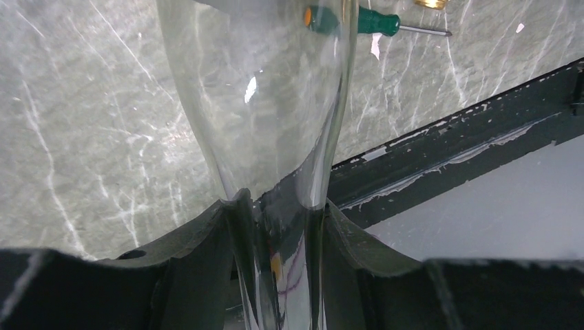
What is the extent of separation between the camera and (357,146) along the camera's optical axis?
0.356 meters

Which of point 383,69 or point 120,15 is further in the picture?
point 383,69

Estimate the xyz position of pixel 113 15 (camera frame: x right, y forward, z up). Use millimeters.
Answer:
(-141, 234, 121)

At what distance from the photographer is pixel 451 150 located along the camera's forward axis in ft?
1.299

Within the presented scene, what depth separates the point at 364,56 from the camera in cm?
30.3

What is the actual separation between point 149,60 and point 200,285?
23.3 cm

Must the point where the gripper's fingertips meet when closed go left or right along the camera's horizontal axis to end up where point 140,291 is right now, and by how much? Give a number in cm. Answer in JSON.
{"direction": "left", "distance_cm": 2.1}

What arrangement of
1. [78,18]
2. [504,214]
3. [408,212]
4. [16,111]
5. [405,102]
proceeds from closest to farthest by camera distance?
[78,18]
[16,111]
[405,102]
[408,212]
[504,214]

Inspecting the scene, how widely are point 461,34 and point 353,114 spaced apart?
143mm

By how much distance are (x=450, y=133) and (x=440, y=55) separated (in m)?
0.106

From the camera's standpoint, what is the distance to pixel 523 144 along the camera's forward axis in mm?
421

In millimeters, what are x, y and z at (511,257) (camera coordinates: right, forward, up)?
(430, 573, -177)

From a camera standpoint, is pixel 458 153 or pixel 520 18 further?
pixel 458 153

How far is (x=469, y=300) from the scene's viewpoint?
0.102 feet

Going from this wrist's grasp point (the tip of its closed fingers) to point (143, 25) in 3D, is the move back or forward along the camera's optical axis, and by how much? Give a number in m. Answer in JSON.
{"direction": "forward", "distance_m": 0.093}

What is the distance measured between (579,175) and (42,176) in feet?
2.485

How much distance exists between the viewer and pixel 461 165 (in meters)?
0.409

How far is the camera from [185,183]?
0.324 metres

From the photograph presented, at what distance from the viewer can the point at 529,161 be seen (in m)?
0.445

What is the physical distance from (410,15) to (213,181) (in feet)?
0.875

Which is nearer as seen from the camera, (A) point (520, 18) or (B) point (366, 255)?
(B) point (366, 255)

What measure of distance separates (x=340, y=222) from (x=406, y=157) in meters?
0.309

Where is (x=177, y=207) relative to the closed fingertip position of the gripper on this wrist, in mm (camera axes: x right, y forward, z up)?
(-123, 187, -28)

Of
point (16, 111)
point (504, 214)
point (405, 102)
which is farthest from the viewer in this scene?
point (504, 214)

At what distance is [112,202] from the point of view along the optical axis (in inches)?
12.36

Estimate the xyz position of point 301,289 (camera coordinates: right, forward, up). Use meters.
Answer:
(0.004, 0.126, -0.052)

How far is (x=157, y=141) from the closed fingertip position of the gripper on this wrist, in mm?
196
